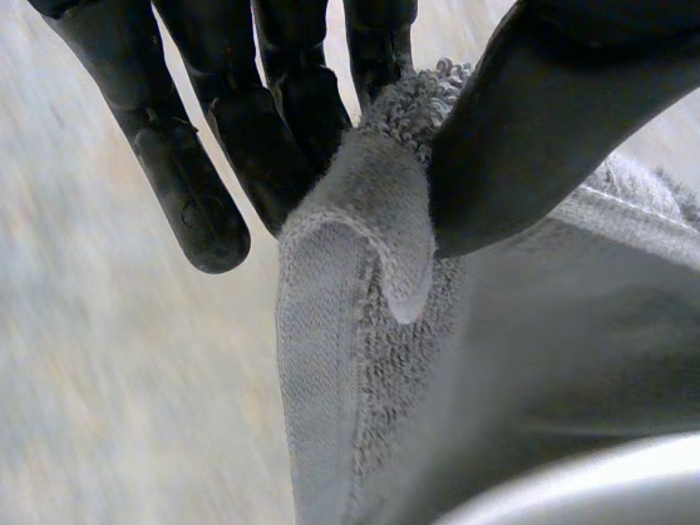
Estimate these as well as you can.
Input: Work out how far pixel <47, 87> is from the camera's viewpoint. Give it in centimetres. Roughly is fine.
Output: From where the picture was taken, pixel <47, 87> is about 48 centimetres away.
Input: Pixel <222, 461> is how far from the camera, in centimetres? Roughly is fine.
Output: Pixel <222, 461> sits 47 centimetres from the camera.
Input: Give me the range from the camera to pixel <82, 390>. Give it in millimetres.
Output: Pixel <82, 390> has a depth from the camera of 454 millimetres.
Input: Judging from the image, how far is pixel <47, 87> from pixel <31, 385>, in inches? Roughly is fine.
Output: The 3D distance between pixel <47, 87> and pixel <31, 385> comes to 11 inches.
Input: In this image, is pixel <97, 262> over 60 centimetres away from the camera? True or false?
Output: false
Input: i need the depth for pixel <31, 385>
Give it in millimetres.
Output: The z-distance from the camera to pixel <31, 385> is 446 millimetres.
